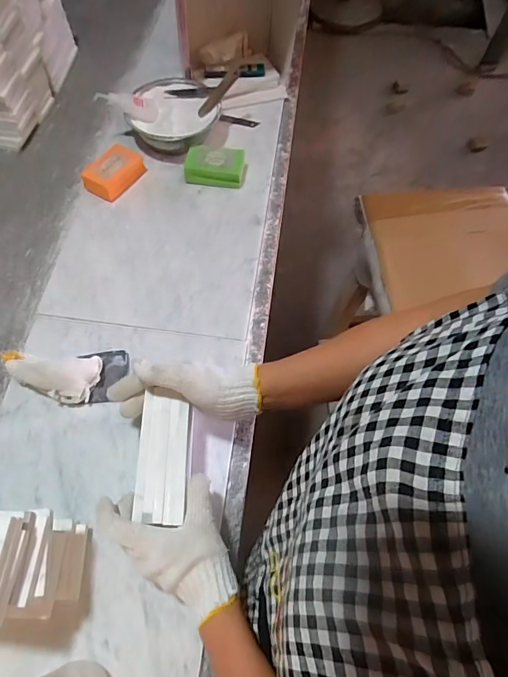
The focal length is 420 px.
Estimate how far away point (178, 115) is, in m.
0.711
